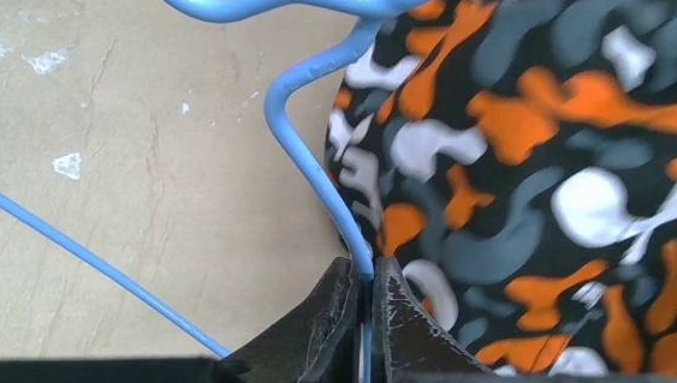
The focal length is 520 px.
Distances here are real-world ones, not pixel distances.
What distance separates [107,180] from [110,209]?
0.019 m

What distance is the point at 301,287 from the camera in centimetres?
40.4

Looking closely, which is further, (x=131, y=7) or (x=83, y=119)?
(x=131, y=7)

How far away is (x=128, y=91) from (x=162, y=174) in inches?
2.44

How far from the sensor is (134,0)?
385 millimetres

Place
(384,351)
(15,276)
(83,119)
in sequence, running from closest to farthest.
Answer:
(384,351) → (15,276) → (83,119)

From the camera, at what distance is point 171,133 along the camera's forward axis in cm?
38.0

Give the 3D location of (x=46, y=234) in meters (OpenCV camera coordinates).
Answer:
(-0.175, 0.026, 0.332)

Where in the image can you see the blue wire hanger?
(307, 162)

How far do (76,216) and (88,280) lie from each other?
4.1cm

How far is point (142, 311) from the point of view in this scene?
0.353m

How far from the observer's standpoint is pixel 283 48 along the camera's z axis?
17.03 inches

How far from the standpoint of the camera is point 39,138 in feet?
1.128

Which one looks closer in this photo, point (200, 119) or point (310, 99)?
point (200, 119)

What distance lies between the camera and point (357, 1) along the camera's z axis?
0.082 meters

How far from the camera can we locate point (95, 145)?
1.172ft

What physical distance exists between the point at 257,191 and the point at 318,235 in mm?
59

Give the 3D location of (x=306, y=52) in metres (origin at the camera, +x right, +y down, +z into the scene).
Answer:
(-0.026, -0.118, 0.441)
